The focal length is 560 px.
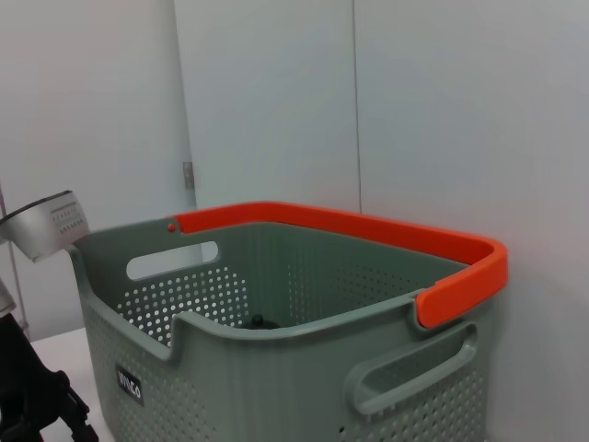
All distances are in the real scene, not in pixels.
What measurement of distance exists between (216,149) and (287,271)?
225mm

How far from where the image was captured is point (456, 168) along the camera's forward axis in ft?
1.542

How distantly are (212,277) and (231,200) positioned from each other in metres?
0.162

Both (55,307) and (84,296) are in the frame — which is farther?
(55,307)

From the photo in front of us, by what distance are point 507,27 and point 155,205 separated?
579 millimetres

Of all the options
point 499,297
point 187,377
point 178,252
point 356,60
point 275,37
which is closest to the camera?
point 187,377

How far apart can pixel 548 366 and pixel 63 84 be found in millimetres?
661

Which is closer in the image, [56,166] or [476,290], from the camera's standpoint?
[476,290]

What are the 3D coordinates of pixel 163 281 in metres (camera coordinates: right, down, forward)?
(-0.150, 0.062, 0.611)

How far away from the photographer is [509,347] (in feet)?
1.522

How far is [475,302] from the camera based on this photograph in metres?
0.381

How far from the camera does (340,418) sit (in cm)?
33.0

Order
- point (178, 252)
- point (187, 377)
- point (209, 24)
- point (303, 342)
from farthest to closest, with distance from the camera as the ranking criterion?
1. point (178, 252)
2. point (209, 24)
3. point (187, 377)
4. point (303, 342)

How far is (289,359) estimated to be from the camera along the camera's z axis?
0.983 ft

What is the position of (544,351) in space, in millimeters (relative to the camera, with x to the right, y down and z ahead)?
(191, 99, 439)

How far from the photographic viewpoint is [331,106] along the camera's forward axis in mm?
583

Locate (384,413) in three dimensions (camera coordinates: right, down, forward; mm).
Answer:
(53, 119, 353)

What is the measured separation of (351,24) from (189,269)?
311 millimetres

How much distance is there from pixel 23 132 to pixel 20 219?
377mm

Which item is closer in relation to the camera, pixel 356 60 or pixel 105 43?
pixel 356 60

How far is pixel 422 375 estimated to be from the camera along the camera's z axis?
36.7cm

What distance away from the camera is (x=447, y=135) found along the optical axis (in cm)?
47.1

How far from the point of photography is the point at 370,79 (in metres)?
0.530
